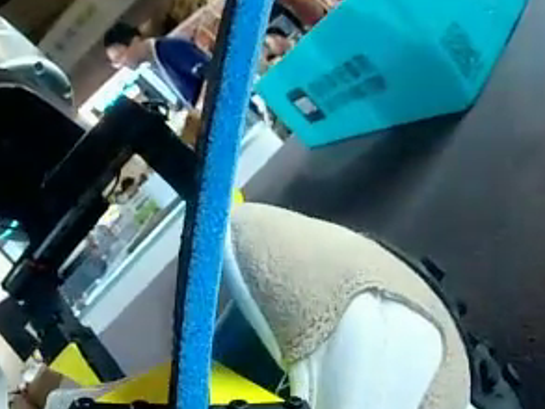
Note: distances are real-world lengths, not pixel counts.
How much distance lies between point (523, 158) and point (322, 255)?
0.185 m

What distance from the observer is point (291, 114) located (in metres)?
0.590

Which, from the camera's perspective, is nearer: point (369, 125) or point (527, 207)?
point (527, 207)

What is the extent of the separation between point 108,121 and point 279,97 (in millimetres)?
417

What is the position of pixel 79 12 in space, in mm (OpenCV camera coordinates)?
(-3177, -3433, 5608)

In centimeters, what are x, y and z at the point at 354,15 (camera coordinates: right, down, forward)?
(8.3, -17.4, 33.2)

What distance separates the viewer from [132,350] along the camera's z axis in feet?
1.643

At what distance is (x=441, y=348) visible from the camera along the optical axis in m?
0.096

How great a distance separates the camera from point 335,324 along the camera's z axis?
0.319ft

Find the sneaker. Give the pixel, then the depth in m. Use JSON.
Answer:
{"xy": [369, 359], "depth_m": 0.091}

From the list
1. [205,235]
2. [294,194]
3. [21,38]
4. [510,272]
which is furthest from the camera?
[294,194]

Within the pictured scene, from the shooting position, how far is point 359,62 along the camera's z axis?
382mm

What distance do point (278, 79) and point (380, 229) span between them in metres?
0.321

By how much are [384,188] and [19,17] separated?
7.262m

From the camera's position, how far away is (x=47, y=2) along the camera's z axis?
5383mm

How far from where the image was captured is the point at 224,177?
0.064 m

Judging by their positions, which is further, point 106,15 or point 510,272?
point 106,15

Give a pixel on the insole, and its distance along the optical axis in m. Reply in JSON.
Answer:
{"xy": [227, 155], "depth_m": 0.064}

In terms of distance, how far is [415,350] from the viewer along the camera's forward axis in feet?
0.310
